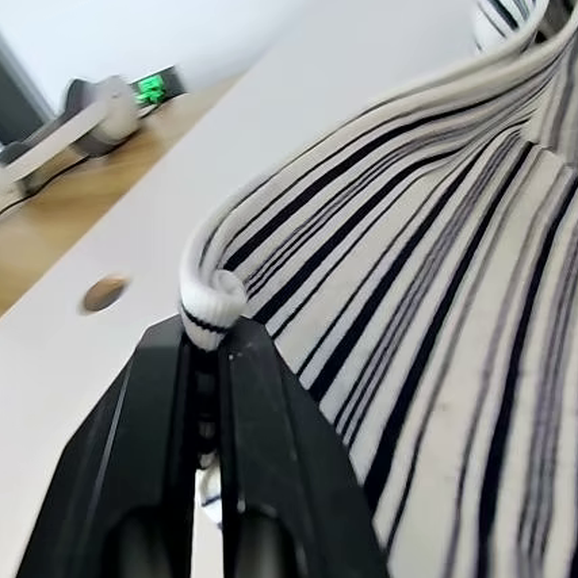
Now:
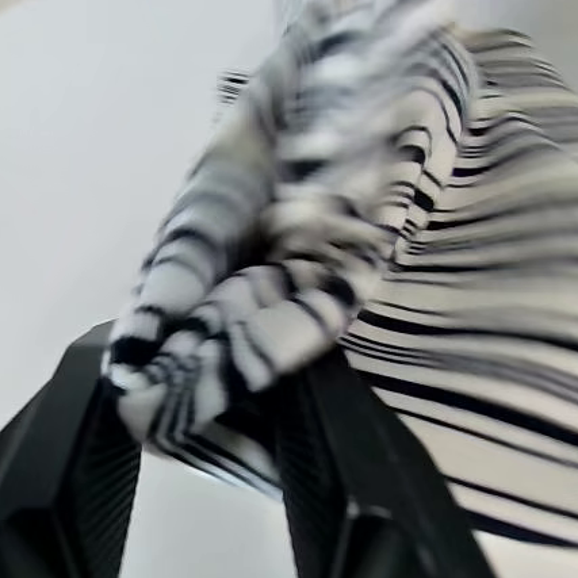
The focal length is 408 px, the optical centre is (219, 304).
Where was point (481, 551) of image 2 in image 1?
on the gripper
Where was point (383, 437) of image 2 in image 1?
on the gripper
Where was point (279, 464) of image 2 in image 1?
on the gripper
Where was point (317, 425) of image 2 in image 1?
on the gripper
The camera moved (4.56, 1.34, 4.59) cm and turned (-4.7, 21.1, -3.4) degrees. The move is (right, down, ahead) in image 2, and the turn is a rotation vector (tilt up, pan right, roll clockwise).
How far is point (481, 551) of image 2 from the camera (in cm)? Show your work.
Match in image 1: it moves with the camera, so can't triangulate
Depth ≈ 5.4 cm
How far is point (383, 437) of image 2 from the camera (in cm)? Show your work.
Match in image 1: it moves with the camera, so can't triangulate
Depth ≈ 6.0 cm
